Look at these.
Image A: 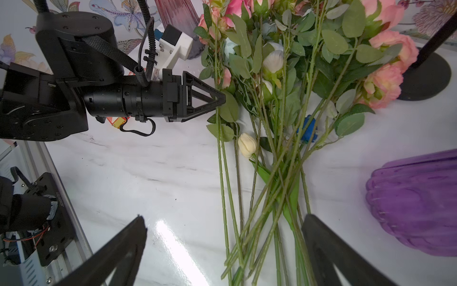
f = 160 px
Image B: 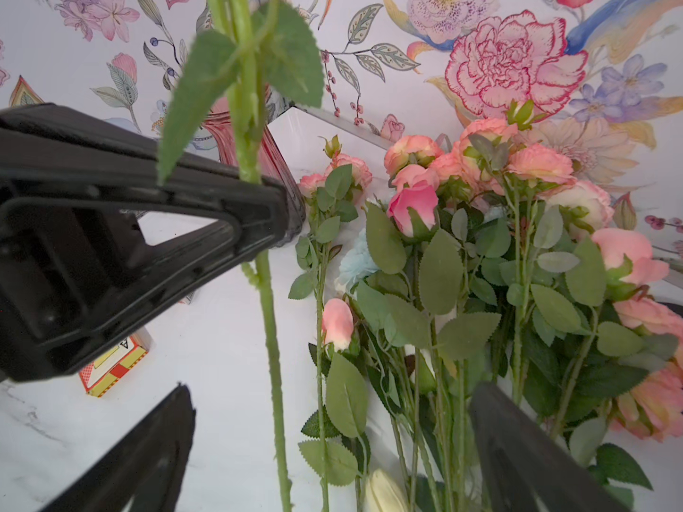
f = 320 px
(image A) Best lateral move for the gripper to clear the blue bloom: left.
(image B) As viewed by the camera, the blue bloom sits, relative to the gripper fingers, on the right.
